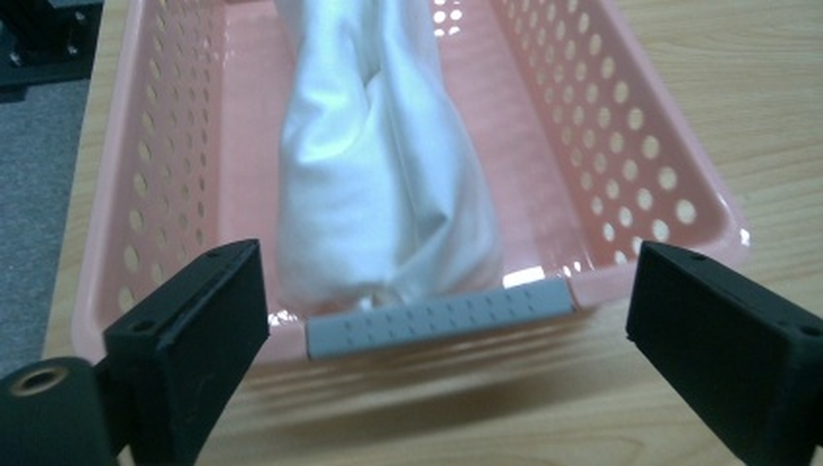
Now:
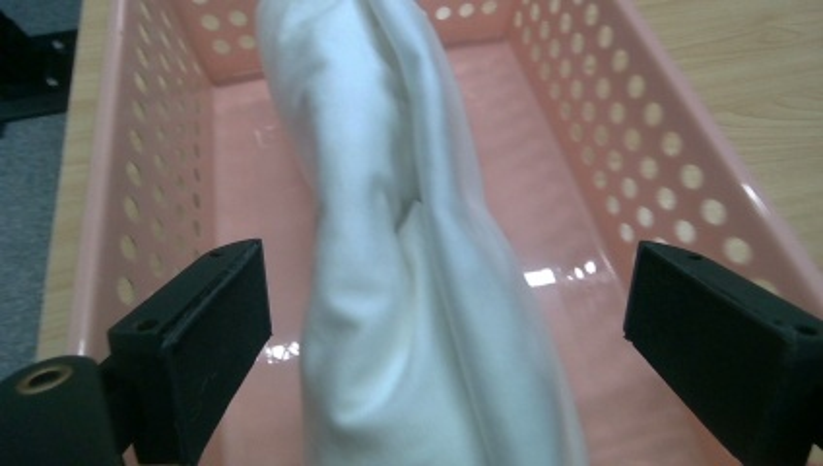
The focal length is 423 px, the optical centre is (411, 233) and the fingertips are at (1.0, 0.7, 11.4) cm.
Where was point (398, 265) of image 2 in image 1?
[360, 90]
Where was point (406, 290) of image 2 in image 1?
[364, 107]
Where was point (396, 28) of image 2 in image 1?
out of view
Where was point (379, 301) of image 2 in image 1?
[340, 98]
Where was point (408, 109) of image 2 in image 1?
out of view
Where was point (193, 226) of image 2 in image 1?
[202, 112]
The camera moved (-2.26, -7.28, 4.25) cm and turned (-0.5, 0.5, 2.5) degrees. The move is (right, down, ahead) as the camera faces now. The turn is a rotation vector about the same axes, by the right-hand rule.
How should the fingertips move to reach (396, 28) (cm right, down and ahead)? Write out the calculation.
Match in image 1: out of view, so can't triangulate
Depth by eye ≈ 15.6 cm
Right of the camera = (x - centre x) · depth / focal length = (396 - 411) · 15.6 / 423 = -0.6 cm
Down from the camera = (y - centre y) · depth / focal length = (28 - 233) · 15.6 / 423 = -7.6 cm
Offset = (right, down, depth) - fingertips = (-0.6, -7.6, 15.6) - (1.0, 0.7, 11.4) = (-1.6, -8.3, 4.2) cm
Is that point where the fingertips would close? no
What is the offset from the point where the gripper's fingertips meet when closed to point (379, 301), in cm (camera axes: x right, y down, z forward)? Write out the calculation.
Match in image 1: (340, 98)
Lens distortion: small
With the camera's turn undone = (340, 98) rotated by (0.5, -0.5, -2.5) degrees = (330, 97)
Disparity in y = 97 - 301 = -204 px
Pixels from centre = 97 - 233 = -136 px
Depth = (focal length · move down - pixels from centre · move ahead) / disparity = (423 · (-7.28) - (-136) · 4.25) / (-204) = (-3079.44 - (-578)) / (-204) = -2501.44 / (-204) = 12.3 cm
Right of the camera = (x - centre x) · depth / focal length = (379 - 411) · 12.3 / 423 = -0.9 cm
Down from the camera = (y - centre y) · depth / focal length = (301 - 233) · 12.3 / 423 = 2.0 cm
Offset = (right, down, depth) - fingertips = (-0.9, 2.0, 12.3) - (1.0, 0.7, 11.4) = (-1.9, 1.3, 0.9) cm
Is that point where the fingertips would close? maybe
